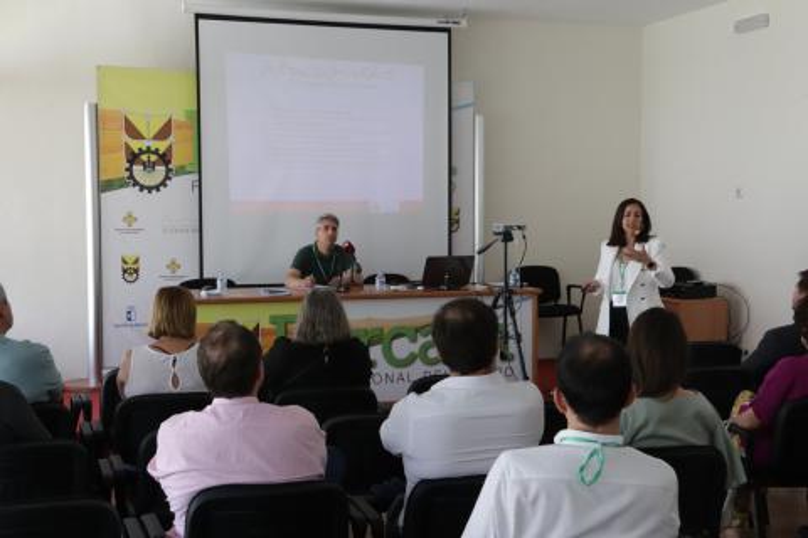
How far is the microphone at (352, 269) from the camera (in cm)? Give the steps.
Edge pixels: (348, 240), (348, 287)
Actual size across the view ≈ 33.4 cm
Size in pixels = 287 − 240 = 47 px
Focal length ≈ 890 px
Distance = focal length × actual size ÷ size in pixels = 890 × 33.4 ÷ 47 = 632.5 cm
